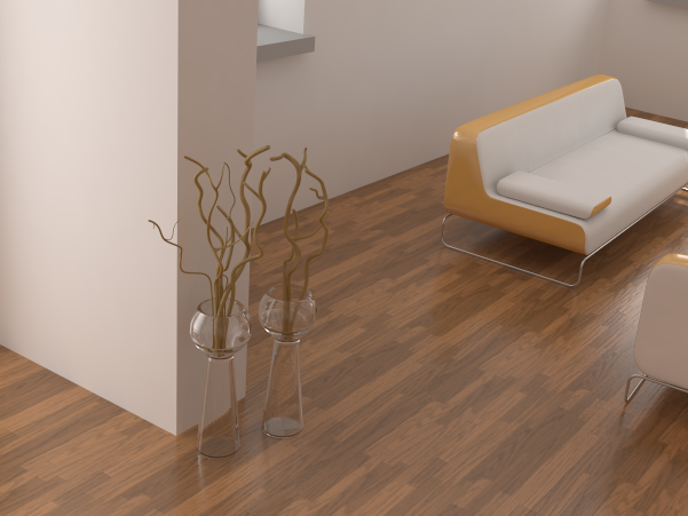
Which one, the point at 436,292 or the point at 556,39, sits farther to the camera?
the point at 556,39

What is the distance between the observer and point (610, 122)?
21.0ft

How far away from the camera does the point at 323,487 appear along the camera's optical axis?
11.2ft

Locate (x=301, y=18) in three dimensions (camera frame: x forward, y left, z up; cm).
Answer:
(528, 22, 124)

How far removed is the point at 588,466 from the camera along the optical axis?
359cm

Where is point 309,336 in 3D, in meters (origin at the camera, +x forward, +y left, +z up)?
(4.38, 0.14, -0.34)

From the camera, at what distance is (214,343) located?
3322 millimetres

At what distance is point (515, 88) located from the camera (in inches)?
292

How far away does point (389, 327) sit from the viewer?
4.49 m

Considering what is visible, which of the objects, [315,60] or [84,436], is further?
[315,60]

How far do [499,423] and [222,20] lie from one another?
179cm

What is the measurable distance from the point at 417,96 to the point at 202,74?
10.9 ft

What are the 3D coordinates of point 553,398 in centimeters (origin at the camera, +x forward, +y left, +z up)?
(401, -84, -56)

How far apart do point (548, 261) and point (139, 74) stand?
8.99 ft

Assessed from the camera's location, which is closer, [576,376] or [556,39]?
[576,376]

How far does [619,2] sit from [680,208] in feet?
9.07

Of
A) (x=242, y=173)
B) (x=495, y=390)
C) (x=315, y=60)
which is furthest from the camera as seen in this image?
(x=315, y=60)

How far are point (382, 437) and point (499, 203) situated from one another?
5.89 feet

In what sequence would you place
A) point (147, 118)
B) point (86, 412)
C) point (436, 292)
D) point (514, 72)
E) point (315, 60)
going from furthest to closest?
point (514, 72), point (315, 60), point (436, 292), point (86, 412), point (147, 118)

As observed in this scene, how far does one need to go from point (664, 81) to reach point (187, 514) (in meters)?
6.29

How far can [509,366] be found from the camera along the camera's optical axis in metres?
4.23

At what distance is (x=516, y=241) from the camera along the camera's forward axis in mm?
5512

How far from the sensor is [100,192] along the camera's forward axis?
3.52 metres
